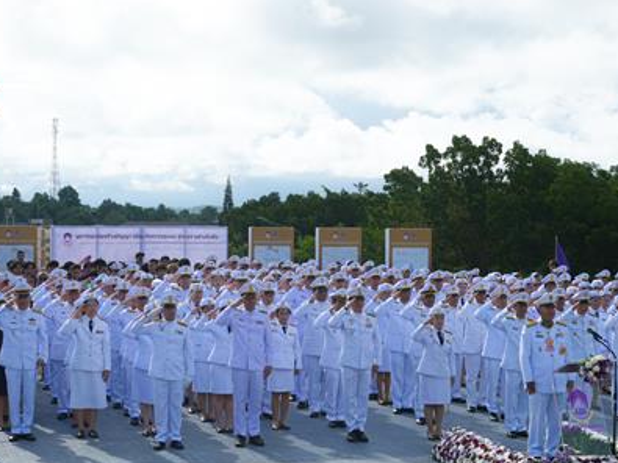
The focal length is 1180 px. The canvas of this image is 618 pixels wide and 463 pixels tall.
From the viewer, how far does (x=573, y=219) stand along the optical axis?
147ft

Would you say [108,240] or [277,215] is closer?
[108,240]

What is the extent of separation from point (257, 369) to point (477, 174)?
32.9 metres

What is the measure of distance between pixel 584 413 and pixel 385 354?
6.26 meters

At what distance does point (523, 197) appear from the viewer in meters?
45.8

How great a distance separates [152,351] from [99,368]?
0.89m

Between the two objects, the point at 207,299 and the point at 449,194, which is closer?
the point at 207,299

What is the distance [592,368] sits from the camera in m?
12.2

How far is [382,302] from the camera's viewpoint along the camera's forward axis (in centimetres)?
1827

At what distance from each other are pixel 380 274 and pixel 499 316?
13.8 ft

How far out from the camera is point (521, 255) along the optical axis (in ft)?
149

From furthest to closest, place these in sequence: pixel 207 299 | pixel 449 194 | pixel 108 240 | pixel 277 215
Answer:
1. pixel 277 215
2. pixel 449 194
3. pixel 108 240
4. pixel 207 299

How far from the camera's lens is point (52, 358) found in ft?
55.5

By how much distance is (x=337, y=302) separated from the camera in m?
16.2

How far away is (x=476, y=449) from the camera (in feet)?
41.0

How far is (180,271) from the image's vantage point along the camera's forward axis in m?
18.9

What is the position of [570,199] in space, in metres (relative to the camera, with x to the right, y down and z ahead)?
(9.99, -1.23, 44.70)

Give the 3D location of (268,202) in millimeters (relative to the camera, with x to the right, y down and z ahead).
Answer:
(-2463, -1756, 71668)

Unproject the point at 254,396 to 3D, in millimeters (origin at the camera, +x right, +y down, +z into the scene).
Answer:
(-681, 2057, 14687)

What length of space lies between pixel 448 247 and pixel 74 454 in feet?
112

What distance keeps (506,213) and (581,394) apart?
33.6 meters

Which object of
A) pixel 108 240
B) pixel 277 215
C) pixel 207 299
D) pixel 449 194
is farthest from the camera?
pixel 277 215
